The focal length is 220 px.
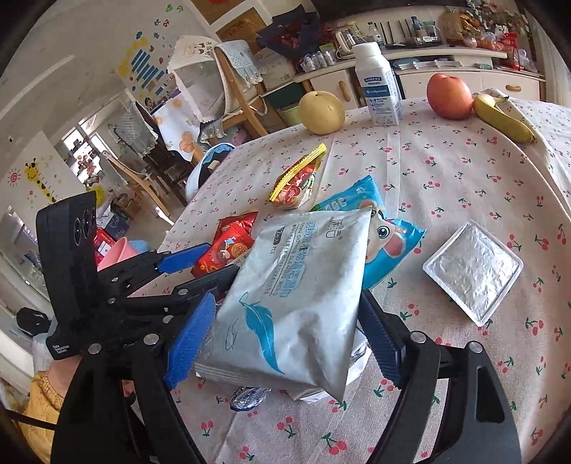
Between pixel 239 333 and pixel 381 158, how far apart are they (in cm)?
24.3

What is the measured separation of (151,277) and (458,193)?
299mm

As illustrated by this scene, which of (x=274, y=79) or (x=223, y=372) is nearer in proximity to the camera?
(x=223, y=372)

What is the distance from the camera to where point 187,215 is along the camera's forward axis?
39.8cm

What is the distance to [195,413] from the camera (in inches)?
5.29

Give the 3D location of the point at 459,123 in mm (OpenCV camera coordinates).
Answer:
(248, -162, 211)

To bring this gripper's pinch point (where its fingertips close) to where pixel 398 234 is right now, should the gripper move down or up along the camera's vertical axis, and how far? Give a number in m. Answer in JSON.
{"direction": "up", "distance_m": 0.038}

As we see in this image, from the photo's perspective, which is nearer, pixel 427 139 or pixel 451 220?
pixel 451 220

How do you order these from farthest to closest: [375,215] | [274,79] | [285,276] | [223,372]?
[274,79]
[375,215]
[285,276]
[223,372]

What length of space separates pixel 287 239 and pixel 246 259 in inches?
1.37

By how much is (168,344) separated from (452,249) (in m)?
0.176

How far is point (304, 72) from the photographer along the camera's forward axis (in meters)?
1.114

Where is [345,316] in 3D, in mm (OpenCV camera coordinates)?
(28, 38, 98)

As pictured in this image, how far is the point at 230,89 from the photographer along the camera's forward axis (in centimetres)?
112.5

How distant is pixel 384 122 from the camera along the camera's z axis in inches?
11.20

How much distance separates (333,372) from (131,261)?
204mm

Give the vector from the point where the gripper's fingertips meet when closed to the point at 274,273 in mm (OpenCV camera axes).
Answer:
(-9, -13, 10)

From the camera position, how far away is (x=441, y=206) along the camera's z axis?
160mm

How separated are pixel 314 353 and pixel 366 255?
0.259 feet

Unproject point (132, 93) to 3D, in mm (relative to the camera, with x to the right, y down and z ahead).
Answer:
(-1981, -1839, 1840)

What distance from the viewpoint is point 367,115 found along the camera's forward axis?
1.093 ft

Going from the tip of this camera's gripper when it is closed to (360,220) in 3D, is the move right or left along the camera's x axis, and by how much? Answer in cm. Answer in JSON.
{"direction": "right", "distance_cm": 4.9}

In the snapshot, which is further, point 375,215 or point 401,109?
point 401,109

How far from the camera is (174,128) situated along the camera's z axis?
1.168 metres

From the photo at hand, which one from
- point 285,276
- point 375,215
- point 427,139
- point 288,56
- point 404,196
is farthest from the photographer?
point 288,56

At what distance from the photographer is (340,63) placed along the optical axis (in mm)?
973

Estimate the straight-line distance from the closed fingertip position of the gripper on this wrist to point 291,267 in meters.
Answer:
0.019
